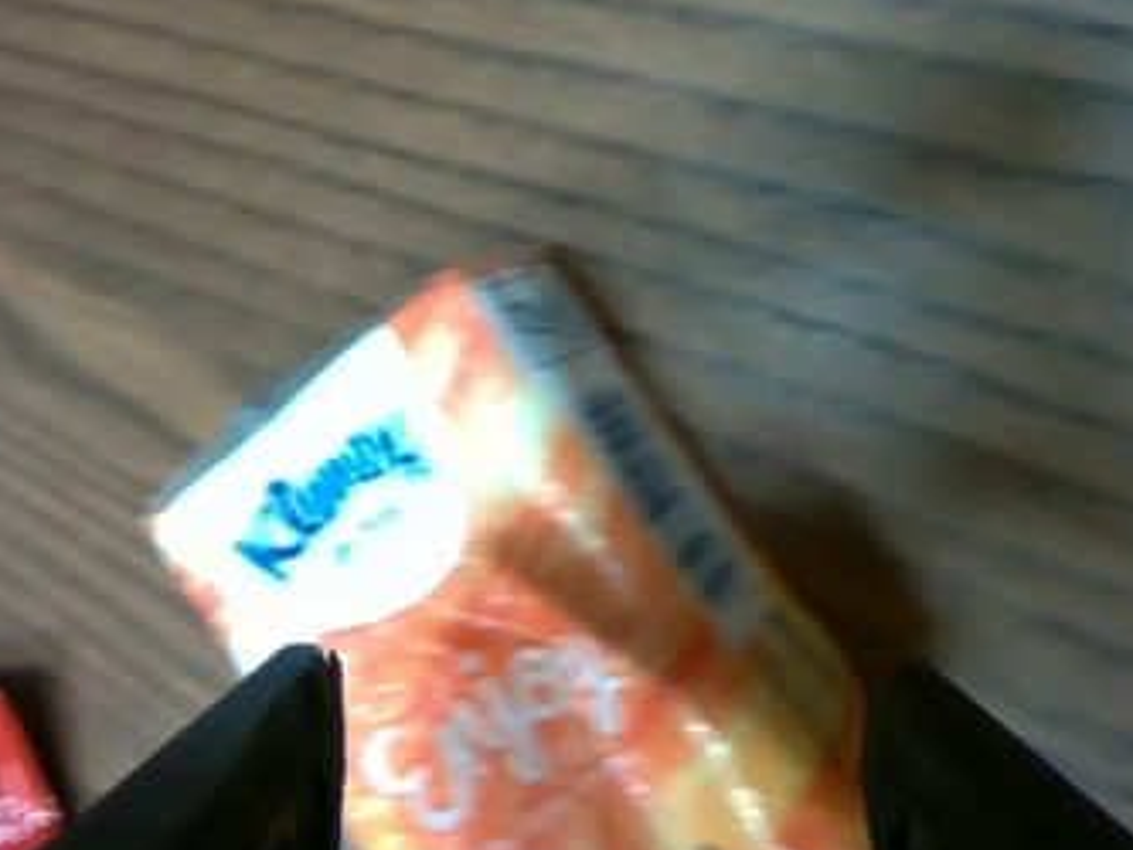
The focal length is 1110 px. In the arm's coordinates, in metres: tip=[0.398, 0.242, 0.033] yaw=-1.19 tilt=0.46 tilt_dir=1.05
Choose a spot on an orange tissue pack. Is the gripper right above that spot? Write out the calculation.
Orange tissue pack: at (505, 586)
Where the gripper would land: (654, 648)
Gap right in the picture ~ -0.016 m
Gap up in the picture ~ 0.005 m
Picture right, in the arm's axes = (cos(yaw), sin(yaw)) = (cos(-1.19), sin(-1.19)) = (0.372, -0.928)
Picture up, in the arm's axes = (-sin(yaw), cos(yaw)) = (0.928, 0.372)
Move = gap right * picture right + gap up * picture up = -0.016 * (0.372, -0.928) + 0.005 * (0.928, 0.372) = (-0.001, 0.017) m
Goal = tip + move = (0.398, 0.242) + (-0.001, 0.017) = (0.397, 0.259) m
Length of the move = sqrt((-0.001)**2 + 0.017**2) = 0.017 m
Lined up (within 0.02 m)? 0.017 < 0.02, so yes
